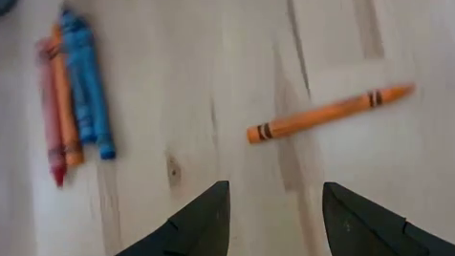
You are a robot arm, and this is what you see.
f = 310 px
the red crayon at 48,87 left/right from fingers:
left by 13.2 centimeters
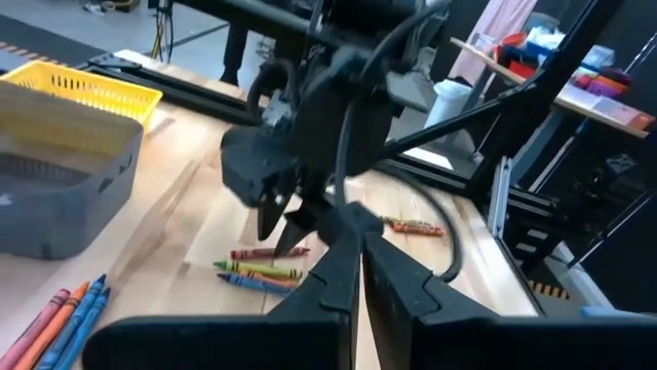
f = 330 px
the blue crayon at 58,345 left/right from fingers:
left by 19.8 centimeters
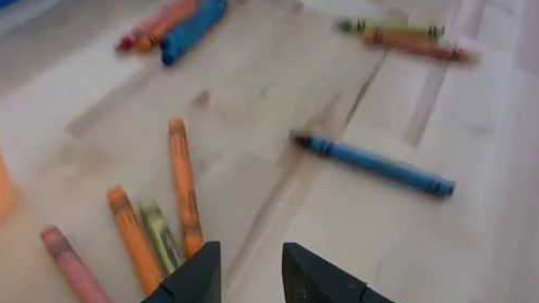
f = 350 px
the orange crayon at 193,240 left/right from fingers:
left by 2.3 centimeters
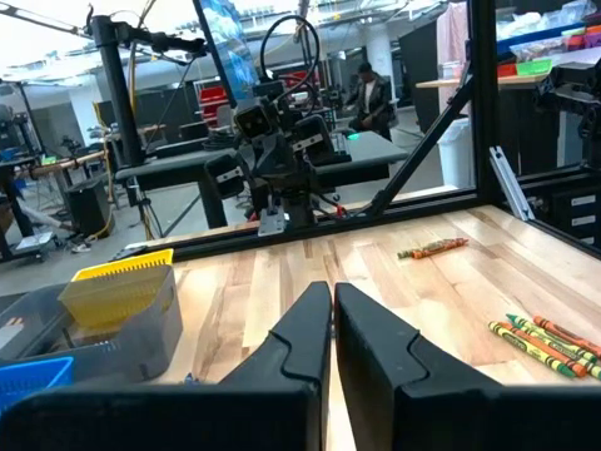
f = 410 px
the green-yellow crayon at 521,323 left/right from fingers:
right by 21.3 centimeters
